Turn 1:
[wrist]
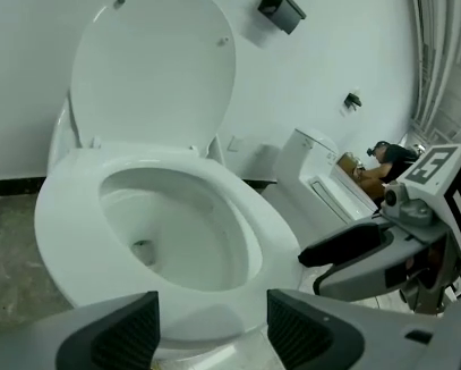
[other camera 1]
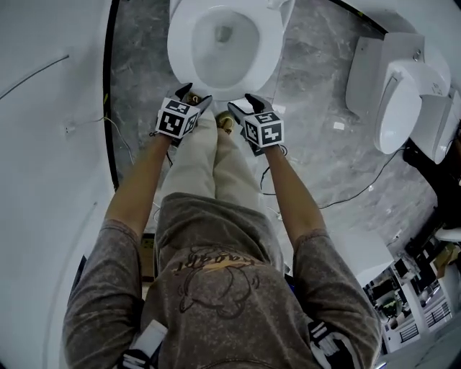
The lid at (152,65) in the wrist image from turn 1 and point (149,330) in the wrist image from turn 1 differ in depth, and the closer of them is point (149,330) in the wrist image from turn 1.
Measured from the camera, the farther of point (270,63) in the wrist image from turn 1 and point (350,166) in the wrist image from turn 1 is point (350,166) in the wrist image from turn 1.
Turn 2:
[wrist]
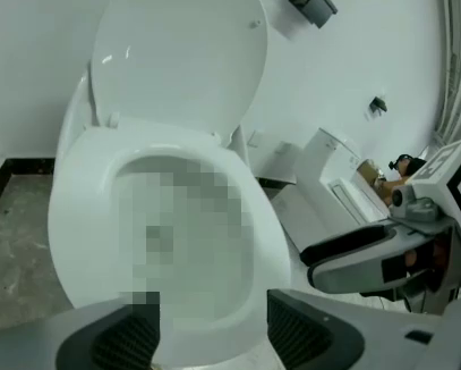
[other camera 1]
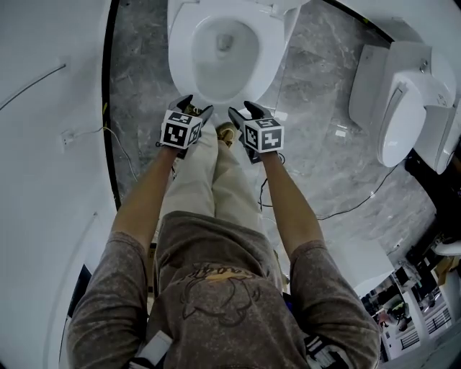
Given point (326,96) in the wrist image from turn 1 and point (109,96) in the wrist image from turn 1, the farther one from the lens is point (326,96) in the wrist image from turn 1.
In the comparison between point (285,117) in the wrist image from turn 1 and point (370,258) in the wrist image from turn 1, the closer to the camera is point (370,258) in the wrist image from turn 1.
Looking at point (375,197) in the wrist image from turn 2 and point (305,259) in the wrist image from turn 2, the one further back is point (375,197) in the wrist image from turn 2.
